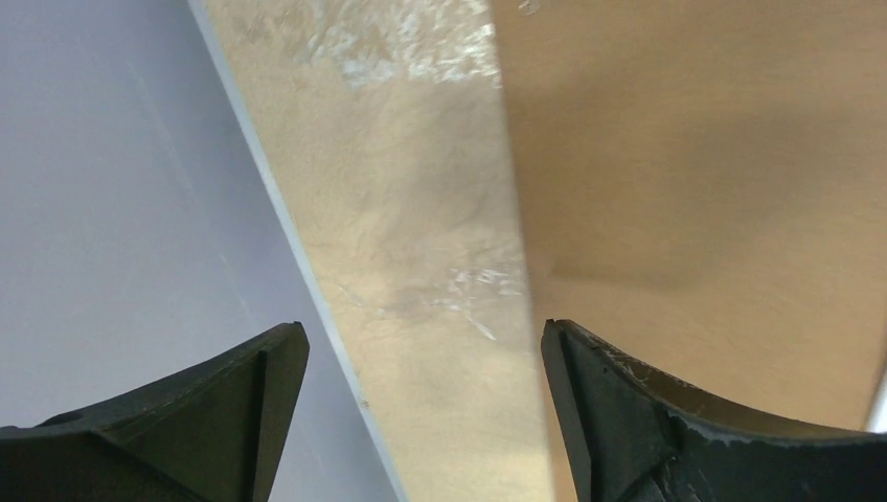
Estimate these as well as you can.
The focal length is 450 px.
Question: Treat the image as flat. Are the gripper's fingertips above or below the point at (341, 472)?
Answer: The gripper's fingertips appear above the point at (341, 472) in the image.

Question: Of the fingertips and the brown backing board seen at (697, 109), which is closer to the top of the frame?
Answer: The brown backing board seen at (697, 109) is nearer the top of the frame than the fingertips.

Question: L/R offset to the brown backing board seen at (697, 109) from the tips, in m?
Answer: Probably 0.084 meters to the right.

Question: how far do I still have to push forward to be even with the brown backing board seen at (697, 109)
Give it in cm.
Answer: Estimated 4.5 centimeters.

